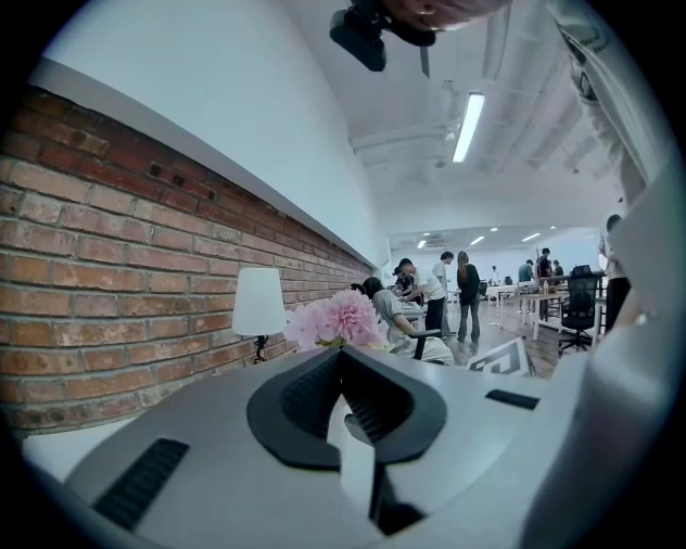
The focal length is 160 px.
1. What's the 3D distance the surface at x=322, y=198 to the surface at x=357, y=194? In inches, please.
I'd say 39.6 in.
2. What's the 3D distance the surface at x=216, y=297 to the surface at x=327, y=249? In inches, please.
I'd say 34.9 in.
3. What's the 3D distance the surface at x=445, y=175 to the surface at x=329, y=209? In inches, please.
I'd say 119.1 in.
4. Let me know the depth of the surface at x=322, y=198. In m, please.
Estimated at 0.881 m.
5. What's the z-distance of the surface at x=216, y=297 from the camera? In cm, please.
That's 43.1 cm.
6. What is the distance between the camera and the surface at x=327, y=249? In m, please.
Looks like 1.230 m.
